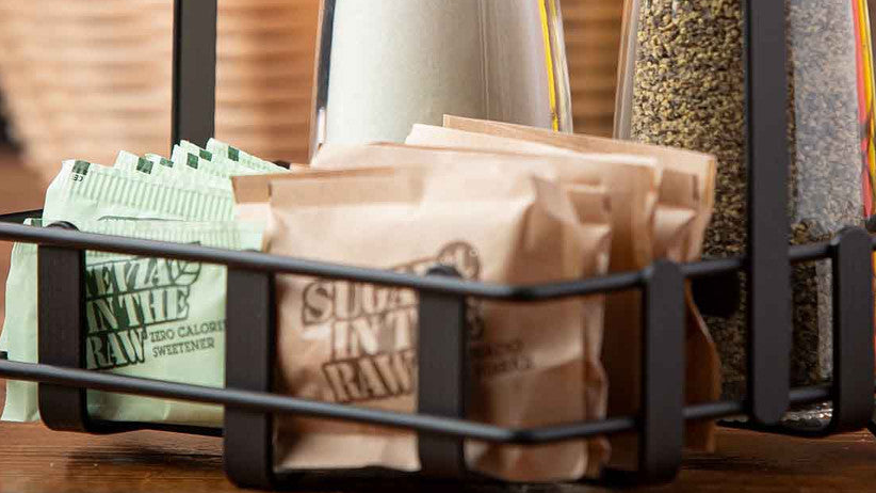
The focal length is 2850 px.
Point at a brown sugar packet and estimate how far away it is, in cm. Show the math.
Pixel: (384, 318)
Edges: (239, 216), (601, 380)
Apparent span = √((601 - 239)² + (380 - 216)²) = 397 px
Physical span ≈ 5.9 cm
Depth = focal length × physical span / apparent span = 2850 × 5.9 / 397 = 42.4 cm
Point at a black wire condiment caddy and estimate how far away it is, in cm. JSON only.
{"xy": [453, 289], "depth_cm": 41.1}
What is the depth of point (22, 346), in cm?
45.5
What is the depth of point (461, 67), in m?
0.463
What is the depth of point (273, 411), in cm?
42.6
